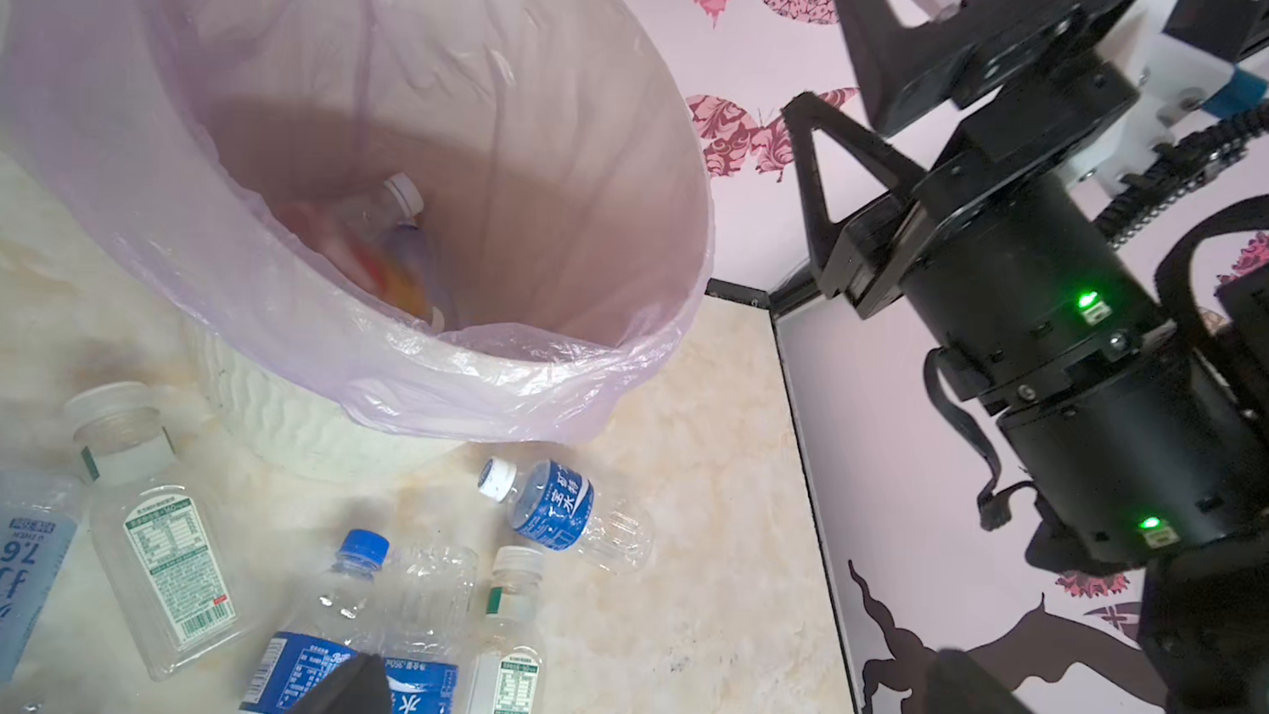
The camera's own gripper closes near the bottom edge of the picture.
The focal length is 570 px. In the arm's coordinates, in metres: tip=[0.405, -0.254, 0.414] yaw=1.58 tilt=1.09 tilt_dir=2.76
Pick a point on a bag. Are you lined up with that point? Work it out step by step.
Bag: at (271, 42)
Spot straight below the gripper: (287, 694)
Offset right in the image ≈ -0.111 m
Offset up in the image ≈ 0.291 m
Image right, in the arm's axes = (cos(yaw), sin(yaw)) = (cos(1.58), sin(1.58)) = (-0.009, 1.000)
Image up, in the arm's axes = (-sin(yaw), cos(yaw)) = (-1.000, -0.009)
Move = offset right × image right + offset up × image up = -0.111 × (-0.009, 1.000) + 0.291 × (-1.000, -0.009) = (-0.290, -0.114) m
Target = tip + move = (0.405, -0.254) + (-0.290, -0.114) = (0.115, -0.368) m
Distance to move = √((-0.290)² + (-0.114)²) = 0.312 m
Lined up (within 0.02 m)? 0.312 ≥ 0.02, so no
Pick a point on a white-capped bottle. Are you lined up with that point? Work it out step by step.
White-capped bottle: at (570, 517)
Spot straight below the gripper: (287, 694)
Offset right in the image ≈ 0.169 m
Offset up in the image ≈ 0.122 m
Image right, in the arm's axes = (cos(yaw), sin(yaw)) = (cos(1.58), sin(1.58)) = (-0.009, 1.000)
Image up, in the arm's axes = (-sin(yaw), cos(yaw)) = (-1.000, -0.009)
Move = offset right × image right + offset up × image up = 0.169 × (-0.009, 1.000) + 0.122 × (-1.000, -0.009) = (-0.124, 0.168) m
Target = tip + move = (0.405, -0.254) + (-0.124, 0.168) = (0.281, -0.086) m
Distance to move = √((-0.124)² + 0.168²) = 0.209 m
Lined up (within 0.02 m)? 0.209 ≥ 0.02, so no
